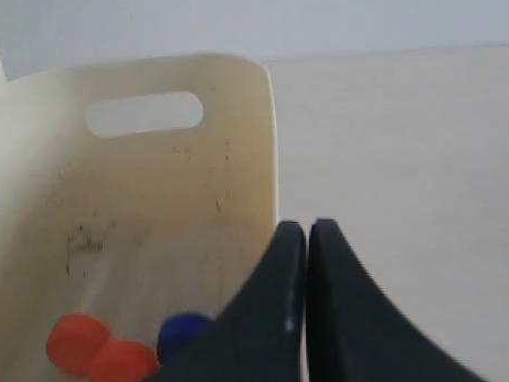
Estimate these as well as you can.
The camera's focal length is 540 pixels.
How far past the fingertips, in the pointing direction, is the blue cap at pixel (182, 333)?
Still 13.8 centimetres.
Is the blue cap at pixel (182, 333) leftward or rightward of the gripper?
left
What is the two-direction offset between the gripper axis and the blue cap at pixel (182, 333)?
It's 6.8 centimetres left and 14.5 centimetres down in the gripper's frame.
